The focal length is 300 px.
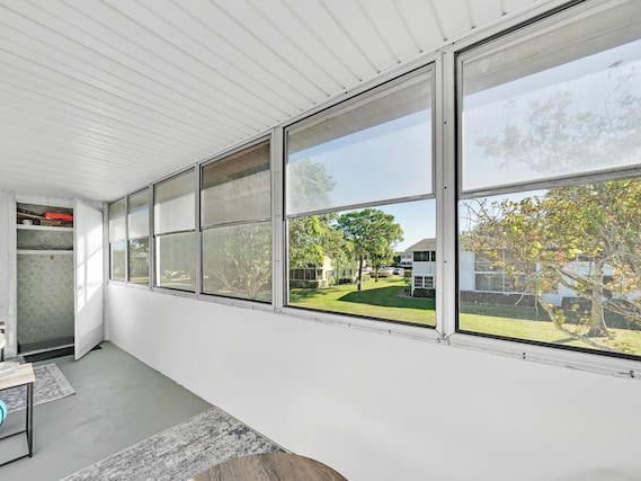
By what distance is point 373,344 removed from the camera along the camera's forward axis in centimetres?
181

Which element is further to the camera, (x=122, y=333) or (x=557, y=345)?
(x=122, y=333)

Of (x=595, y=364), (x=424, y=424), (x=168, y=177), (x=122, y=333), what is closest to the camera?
(x=595, y=364)

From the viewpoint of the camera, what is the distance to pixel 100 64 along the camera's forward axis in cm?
164

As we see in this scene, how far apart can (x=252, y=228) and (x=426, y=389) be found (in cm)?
190

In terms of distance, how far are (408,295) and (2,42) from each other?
249cm

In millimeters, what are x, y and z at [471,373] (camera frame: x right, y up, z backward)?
(726, -640, -1459)

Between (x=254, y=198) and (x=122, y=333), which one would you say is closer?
(x=254, y=198)

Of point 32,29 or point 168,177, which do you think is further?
point 168,177

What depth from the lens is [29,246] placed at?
494cm

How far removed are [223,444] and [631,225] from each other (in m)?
2.85

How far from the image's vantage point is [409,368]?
1661 millimetres

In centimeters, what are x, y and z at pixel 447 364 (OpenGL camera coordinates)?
(64, -63, -153)

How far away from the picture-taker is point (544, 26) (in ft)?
4.55

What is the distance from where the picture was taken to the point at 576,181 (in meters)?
1.29

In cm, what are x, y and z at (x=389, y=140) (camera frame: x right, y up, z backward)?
(43, 63, -190)

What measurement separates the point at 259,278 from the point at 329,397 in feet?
3.80

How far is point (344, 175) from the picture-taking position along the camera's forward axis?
2.11 metres

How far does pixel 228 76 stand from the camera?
5.93 ft

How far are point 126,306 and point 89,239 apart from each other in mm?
1322

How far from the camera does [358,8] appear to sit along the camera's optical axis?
133 cm

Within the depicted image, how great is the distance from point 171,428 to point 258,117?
8.94ft

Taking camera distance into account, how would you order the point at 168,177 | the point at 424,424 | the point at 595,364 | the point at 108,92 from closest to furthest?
1. the point at 595,364
2. the point at 424,424
3. the point at 108,92
4. the point at 168,177
